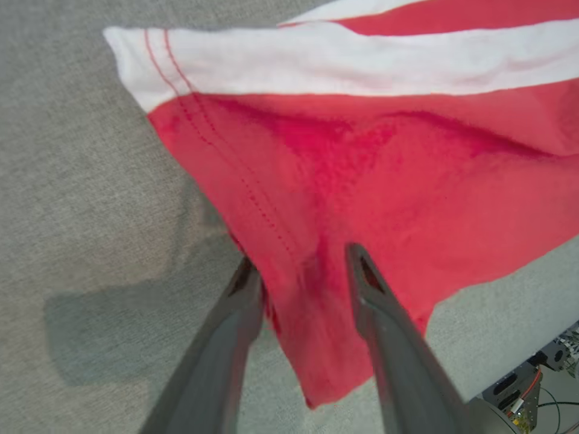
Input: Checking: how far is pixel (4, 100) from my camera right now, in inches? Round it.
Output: Roughly 5 in.
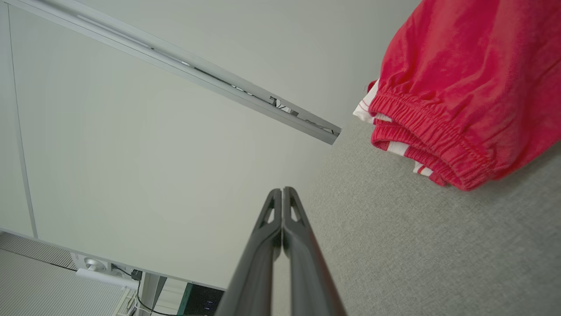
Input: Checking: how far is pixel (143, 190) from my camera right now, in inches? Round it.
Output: Roughly 32 in.
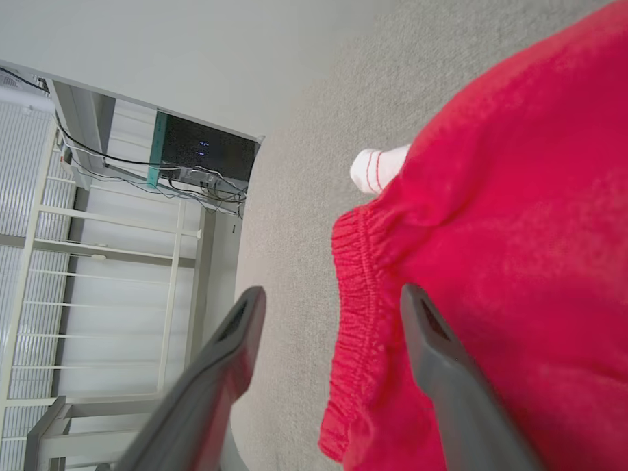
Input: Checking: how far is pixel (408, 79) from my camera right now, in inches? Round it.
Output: Roughly 8 in.
